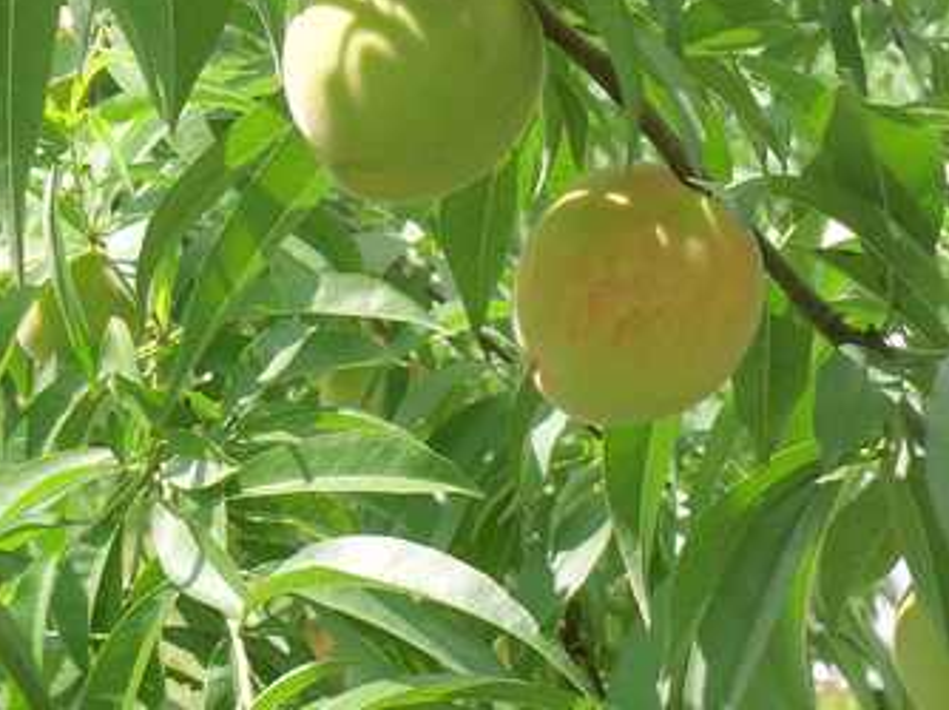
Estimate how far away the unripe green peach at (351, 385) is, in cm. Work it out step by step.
Endpoints: (317, 387), (374, 387)
Actual size ≈ 3.3 cm
Size in pixels = 374 − 317 = 57 px
Focal length ≈ 2040 px
Distance from the camera = focal length × actual size / size in pixels = 2040 × 3.3 / 57 = 118.1 cm
